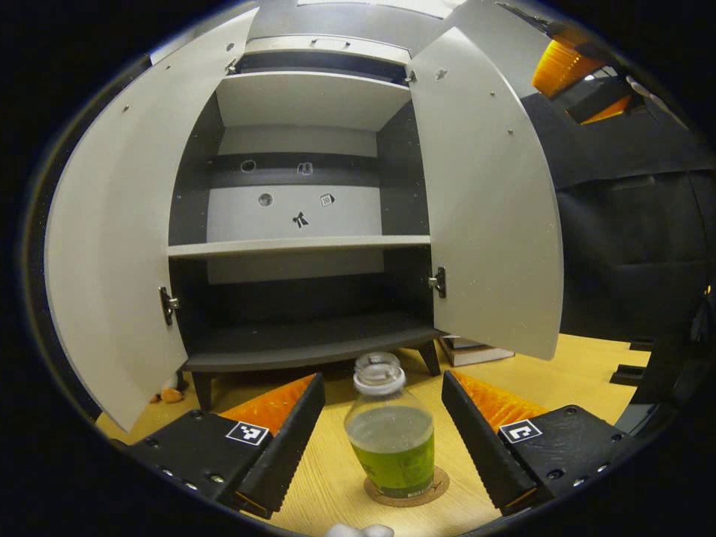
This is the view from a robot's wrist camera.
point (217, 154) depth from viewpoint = 49.6 cm
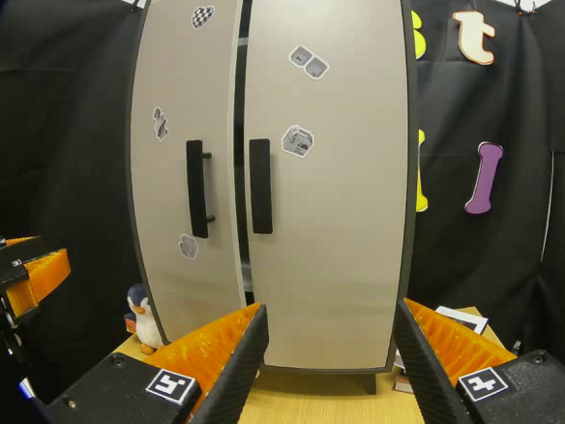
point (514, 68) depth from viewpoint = 73.9 cm
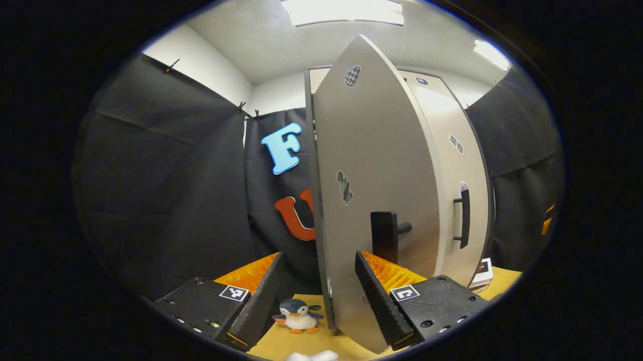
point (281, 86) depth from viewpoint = 121.0 cm
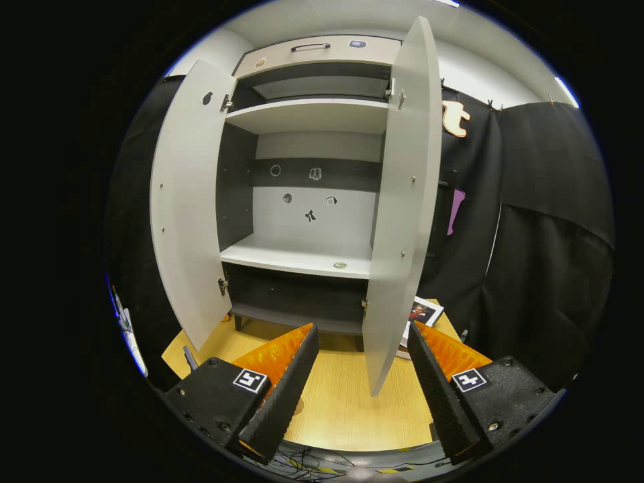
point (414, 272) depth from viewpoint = 20.8 cm
